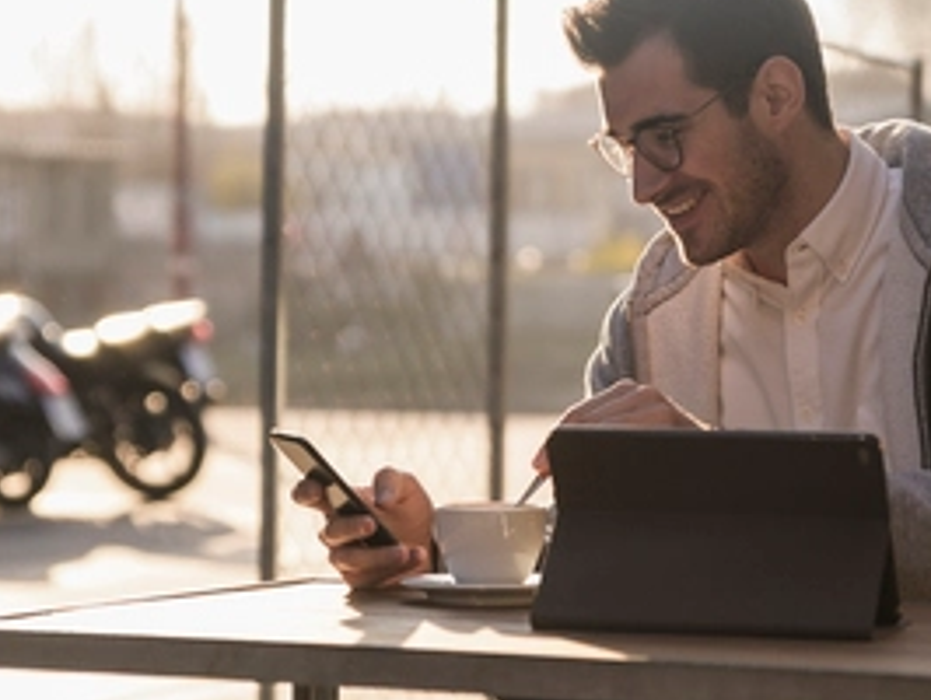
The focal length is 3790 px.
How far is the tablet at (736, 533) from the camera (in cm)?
279.0
